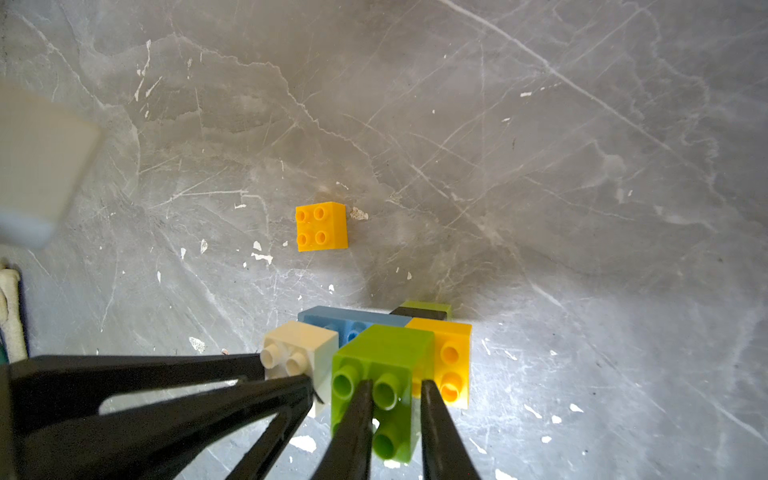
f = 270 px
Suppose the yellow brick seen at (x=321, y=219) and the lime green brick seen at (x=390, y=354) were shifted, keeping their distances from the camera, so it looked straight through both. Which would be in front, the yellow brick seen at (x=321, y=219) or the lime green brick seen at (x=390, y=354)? The lime green brick
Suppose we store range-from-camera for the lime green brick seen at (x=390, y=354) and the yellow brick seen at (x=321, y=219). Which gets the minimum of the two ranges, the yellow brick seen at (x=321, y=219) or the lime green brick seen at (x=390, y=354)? The lime green brick
